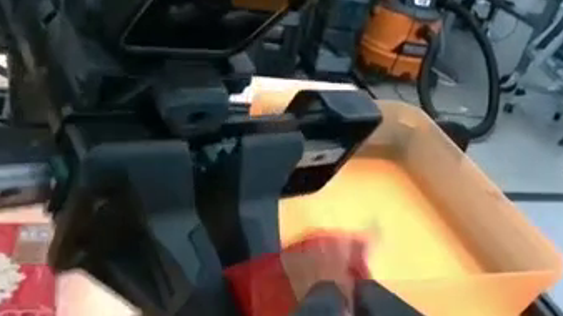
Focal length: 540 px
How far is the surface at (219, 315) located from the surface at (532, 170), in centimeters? Approx. 278.4 centimeters.
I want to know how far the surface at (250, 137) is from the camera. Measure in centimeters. Approx. 17.7 centimeters.
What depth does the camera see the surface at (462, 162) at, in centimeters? Approx. 49.4 centimeters.
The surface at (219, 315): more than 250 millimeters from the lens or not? No.
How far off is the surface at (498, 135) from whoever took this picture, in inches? Approx. 114.6 inches.
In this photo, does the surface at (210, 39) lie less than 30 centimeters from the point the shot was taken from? Yes.
